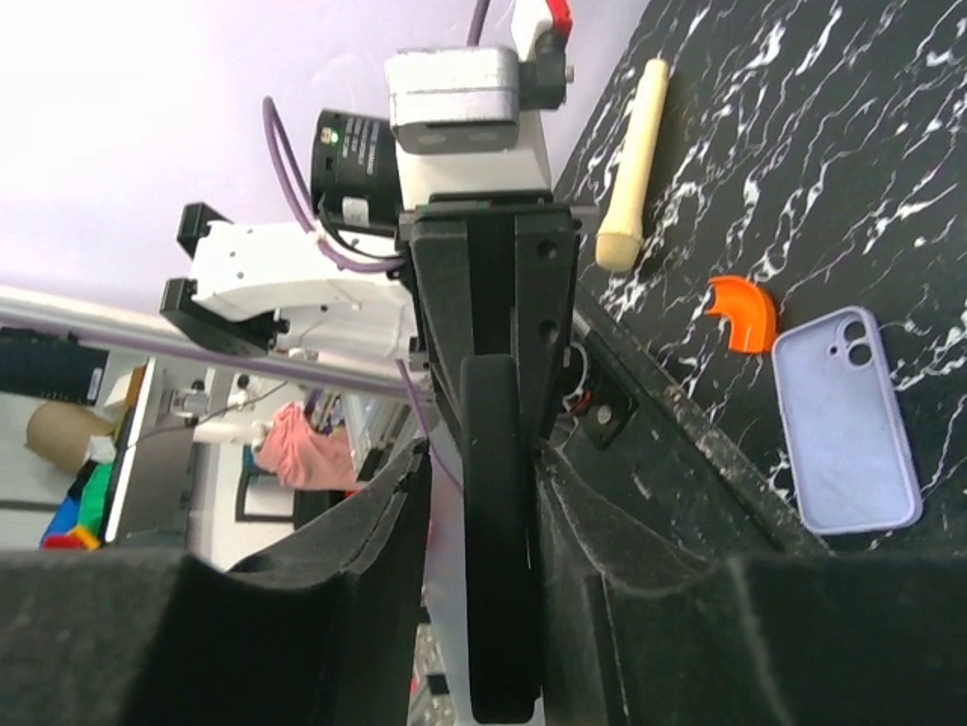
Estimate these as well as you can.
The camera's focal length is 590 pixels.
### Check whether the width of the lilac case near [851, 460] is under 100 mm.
Yes

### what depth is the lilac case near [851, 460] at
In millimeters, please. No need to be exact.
401 mm from the camera.

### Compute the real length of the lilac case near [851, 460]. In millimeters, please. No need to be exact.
I'd put the lilac case near [851, 460] at 152 mm.

